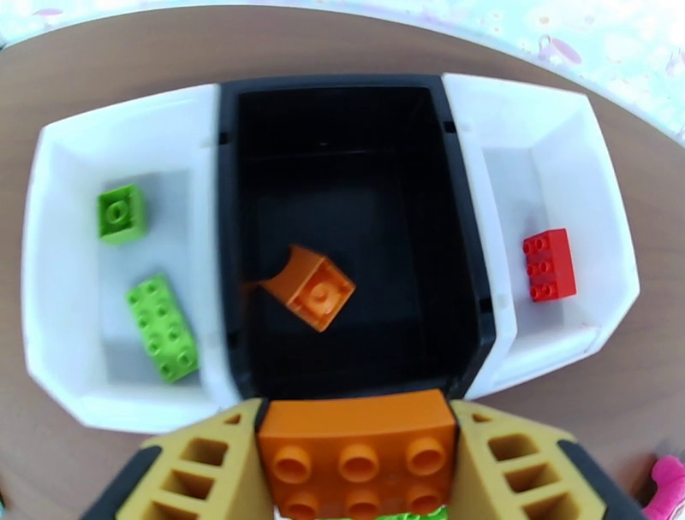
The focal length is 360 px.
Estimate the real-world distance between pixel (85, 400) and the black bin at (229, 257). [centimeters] 13.4 cm
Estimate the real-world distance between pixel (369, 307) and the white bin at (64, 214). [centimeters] 20.3 cm
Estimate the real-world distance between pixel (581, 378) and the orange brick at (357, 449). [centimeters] 26.1 cm
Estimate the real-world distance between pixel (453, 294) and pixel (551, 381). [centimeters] 14.2 cm
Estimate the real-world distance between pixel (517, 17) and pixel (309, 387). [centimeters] 37.2 cm
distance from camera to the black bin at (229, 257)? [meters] 0.140 m
